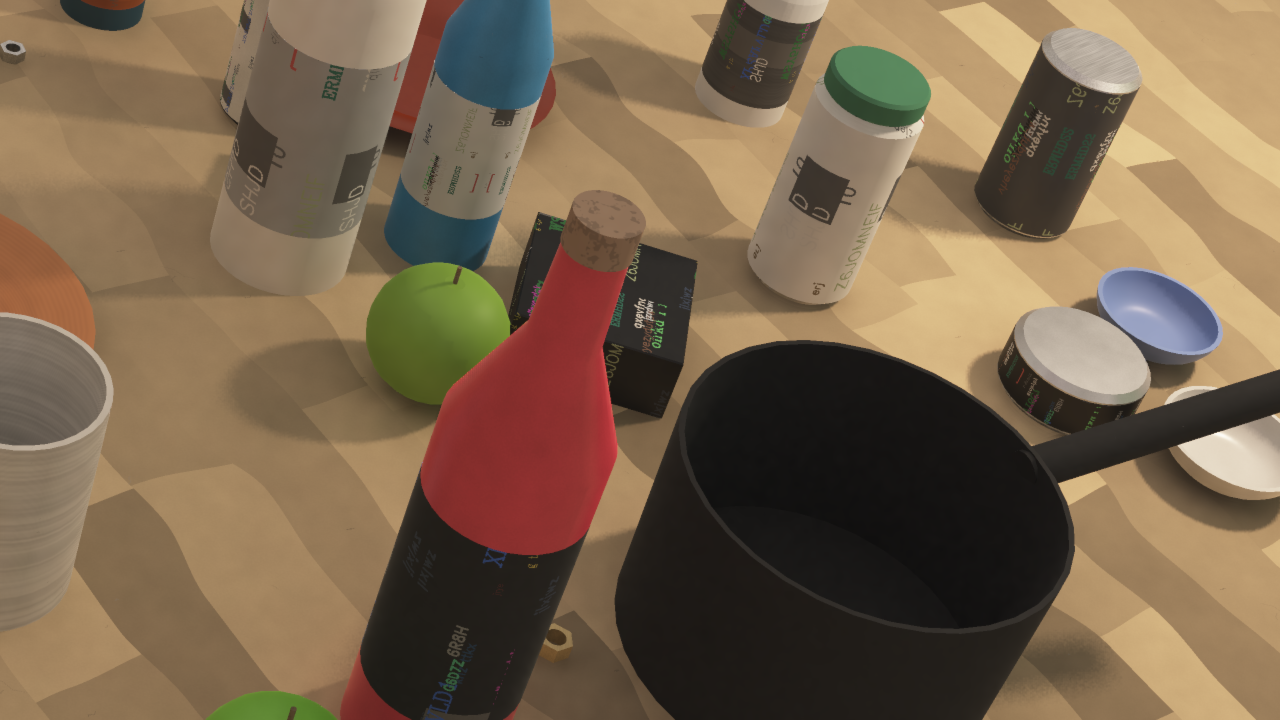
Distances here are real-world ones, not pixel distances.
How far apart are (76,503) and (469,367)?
256 mm

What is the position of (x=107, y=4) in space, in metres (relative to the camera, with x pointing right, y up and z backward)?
(-0.309, 0.206, -1.558)

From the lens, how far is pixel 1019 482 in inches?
52.70

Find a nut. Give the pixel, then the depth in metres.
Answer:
(12, 52), 1.514 metres

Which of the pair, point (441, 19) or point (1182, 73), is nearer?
point (441, 19)

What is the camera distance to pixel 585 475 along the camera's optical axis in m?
1.095

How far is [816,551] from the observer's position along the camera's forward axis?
1397 mm

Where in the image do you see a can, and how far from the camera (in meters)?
[1057,132], 1.646 meters

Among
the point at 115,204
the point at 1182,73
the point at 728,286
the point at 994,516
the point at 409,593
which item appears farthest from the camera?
the point at 1182,73

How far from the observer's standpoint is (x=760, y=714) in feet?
4.090

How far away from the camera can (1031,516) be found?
1.330 metres

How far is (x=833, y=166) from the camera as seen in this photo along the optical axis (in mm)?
1505

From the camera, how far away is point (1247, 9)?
2.038 meters

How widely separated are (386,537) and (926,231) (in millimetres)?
495

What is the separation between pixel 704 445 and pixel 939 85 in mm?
540

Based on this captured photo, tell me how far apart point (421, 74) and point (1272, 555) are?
1.893ft

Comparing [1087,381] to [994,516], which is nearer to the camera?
[994,516]

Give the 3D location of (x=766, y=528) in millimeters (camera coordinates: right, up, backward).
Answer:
(66, -88, -1399)

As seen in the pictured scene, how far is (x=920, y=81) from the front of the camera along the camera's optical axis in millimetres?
1509
